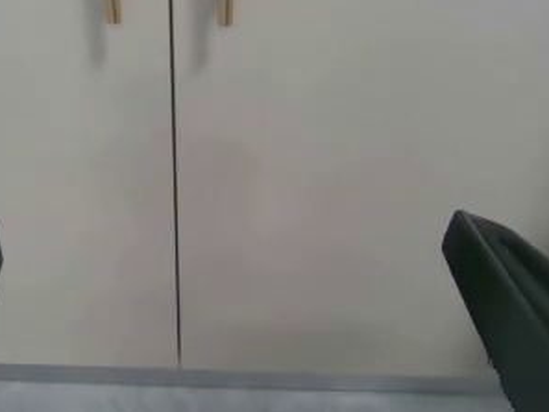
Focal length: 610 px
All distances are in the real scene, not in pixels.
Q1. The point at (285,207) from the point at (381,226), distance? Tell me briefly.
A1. About 3.9 in apart.

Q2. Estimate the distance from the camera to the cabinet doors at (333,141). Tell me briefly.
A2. Maybe 21.4 in.

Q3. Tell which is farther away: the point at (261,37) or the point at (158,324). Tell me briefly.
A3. The point at (158,324) is further away.

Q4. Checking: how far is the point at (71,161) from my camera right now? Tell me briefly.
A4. That's 20.9 in.

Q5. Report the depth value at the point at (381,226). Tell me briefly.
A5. 23.9 in from the camera.

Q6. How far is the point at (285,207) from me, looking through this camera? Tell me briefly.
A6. Depth: 22.9 in.

